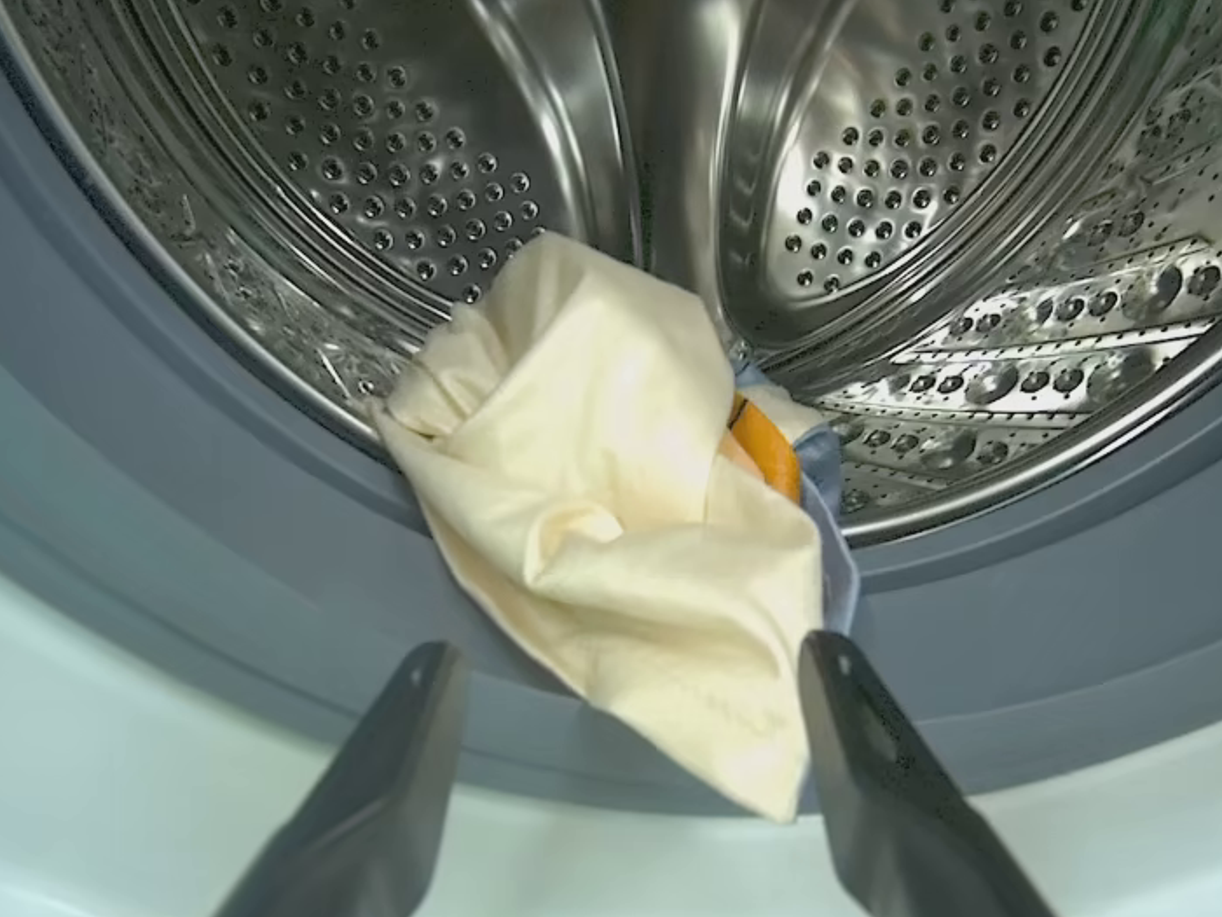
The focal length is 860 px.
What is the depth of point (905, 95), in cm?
42.9
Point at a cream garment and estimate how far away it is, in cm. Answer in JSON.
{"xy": [629, 551], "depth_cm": 15.7}
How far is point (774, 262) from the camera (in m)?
0.48
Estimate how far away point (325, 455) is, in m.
0.20
